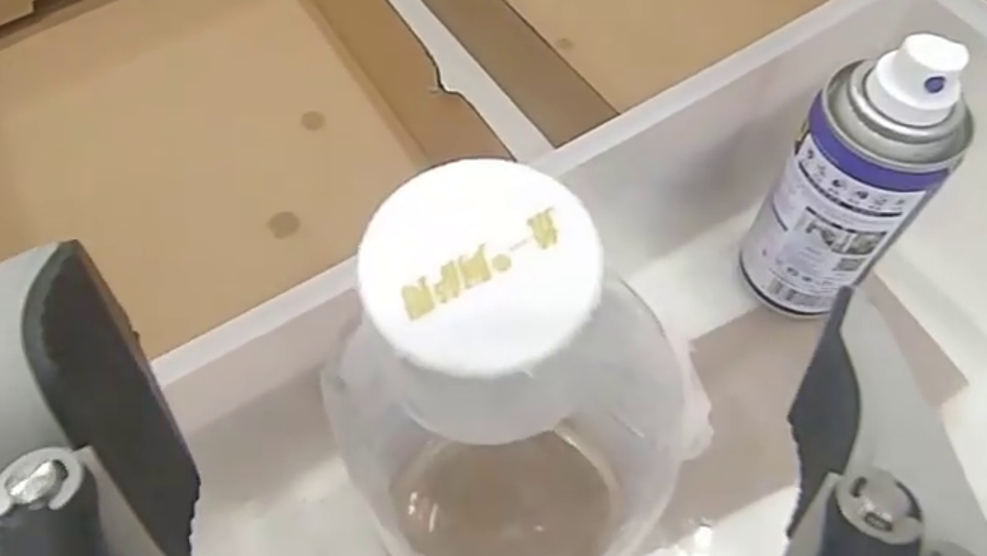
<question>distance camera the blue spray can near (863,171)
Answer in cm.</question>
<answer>Measured from the camera, the blue spray can near (863,171) is 20.2 centimeters away.</answer>
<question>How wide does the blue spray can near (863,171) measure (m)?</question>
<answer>Width-wise, the blue spray can near (863,171) comes in at 0.041 meters.</answer>
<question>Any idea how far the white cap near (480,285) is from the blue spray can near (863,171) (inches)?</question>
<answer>The distance from the white cap near (480,285) to the blue spray can near (863,171) is 6.5 inches.</answer>
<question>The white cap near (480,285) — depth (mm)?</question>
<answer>From the lens, the white cap near (480,285) is about 81 millimeters away.</answer>
